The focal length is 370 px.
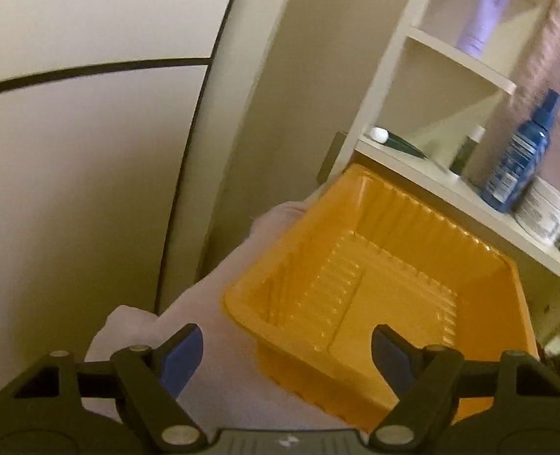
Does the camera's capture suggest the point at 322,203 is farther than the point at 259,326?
Yes

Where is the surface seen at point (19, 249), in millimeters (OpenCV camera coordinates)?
(-266, 19, 303)

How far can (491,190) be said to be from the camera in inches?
14.17

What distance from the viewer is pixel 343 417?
0.20 m

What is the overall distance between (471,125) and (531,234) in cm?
14.9

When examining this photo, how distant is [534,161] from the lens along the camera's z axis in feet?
1.05

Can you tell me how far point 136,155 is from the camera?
41.6 cm

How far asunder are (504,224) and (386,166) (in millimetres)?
144

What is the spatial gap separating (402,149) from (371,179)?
61mm

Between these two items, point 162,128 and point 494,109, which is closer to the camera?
point 494,109

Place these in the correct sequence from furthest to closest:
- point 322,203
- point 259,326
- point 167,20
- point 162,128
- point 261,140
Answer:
1. point 261,140
2. point 162,128
3. point 167,20
4. point 322,203
5. point 259,326

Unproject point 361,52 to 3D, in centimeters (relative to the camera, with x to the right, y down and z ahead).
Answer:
(10.3, -22.7, 42.7)

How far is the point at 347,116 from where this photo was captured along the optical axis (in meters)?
0.47

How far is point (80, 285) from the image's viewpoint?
0.43 meters

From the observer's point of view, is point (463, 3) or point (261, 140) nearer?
point (463, 3)

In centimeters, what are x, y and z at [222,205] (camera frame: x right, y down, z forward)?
(-9.8, -3.7, 61.6)

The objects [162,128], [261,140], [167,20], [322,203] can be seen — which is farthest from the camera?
[261,140]

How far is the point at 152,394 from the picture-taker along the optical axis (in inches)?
2.76

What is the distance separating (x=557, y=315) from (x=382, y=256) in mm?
256

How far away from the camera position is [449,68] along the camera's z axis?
0.38 meters

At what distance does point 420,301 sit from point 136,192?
1.204 feet

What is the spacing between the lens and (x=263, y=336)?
0.16m

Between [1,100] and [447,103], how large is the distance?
1.518 feet
